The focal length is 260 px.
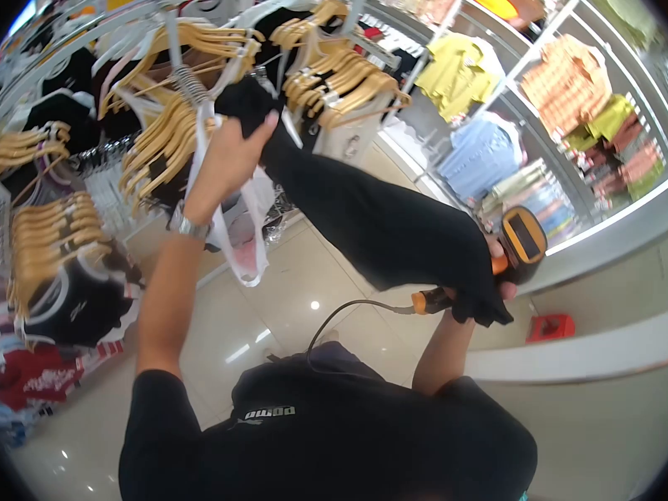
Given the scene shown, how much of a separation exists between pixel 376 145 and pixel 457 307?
1.89 m

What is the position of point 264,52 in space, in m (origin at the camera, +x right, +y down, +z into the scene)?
(-0.232, -0.658, 0.639)

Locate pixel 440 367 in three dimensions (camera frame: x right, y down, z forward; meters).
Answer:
(0.172, 0.190, 0.360)

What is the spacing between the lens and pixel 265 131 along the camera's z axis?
0.28 m

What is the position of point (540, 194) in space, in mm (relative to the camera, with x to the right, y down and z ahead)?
(1219, -330, 1118)

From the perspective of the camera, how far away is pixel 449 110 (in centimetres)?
128.8

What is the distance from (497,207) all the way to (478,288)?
1.50m

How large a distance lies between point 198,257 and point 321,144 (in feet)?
2.03

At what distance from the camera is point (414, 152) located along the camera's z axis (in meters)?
1.77

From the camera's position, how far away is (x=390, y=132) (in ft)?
5.90

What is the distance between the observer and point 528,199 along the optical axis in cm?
119.1

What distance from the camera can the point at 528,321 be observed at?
161.4 cm

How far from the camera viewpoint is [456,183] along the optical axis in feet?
5.29

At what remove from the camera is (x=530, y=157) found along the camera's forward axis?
1.17m

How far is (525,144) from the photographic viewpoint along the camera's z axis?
1.16 metres

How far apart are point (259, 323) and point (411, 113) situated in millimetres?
1878
